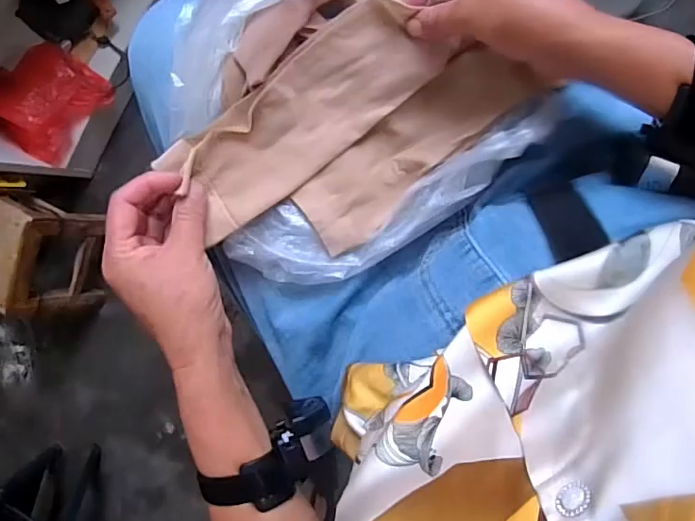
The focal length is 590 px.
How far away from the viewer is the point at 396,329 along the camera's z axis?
354 millimetres

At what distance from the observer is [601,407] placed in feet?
0.731

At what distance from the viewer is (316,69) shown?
1.265 feet

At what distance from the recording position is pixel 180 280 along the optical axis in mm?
350

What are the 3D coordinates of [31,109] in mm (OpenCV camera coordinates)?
(-632, -305, 1016)

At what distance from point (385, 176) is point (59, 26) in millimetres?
1073

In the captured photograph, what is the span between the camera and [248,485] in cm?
35.7

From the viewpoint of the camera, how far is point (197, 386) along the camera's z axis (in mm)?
351

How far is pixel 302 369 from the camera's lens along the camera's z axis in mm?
427

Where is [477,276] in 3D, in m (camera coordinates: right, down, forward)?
(0.072, 0.009, 0.321)

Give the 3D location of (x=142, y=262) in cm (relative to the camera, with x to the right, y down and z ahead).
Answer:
(-12.9, 0.1, 35.3)

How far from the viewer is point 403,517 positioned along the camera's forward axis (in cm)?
24.8

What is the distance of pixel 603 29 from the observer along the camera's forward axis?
270mm
